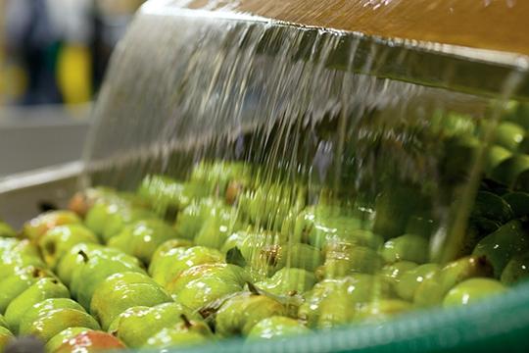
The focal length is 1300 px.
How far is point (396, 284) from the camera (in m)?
1.00
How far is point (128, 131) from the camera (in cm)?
152.6
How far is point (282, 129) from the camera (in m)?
1.17
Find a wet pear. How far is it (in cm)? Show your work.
Pixel: (150, 322)
Edges: (110, 331), (197, 315)
Apparent size = √((197 − 110)² + (331 − 315)²) = 88 px
Actual size ≈ 7.0 cm
Depth = focal length × actual size ÷ apparent size = 1300 × 7.0 ÷ 88 = 103.4 cm
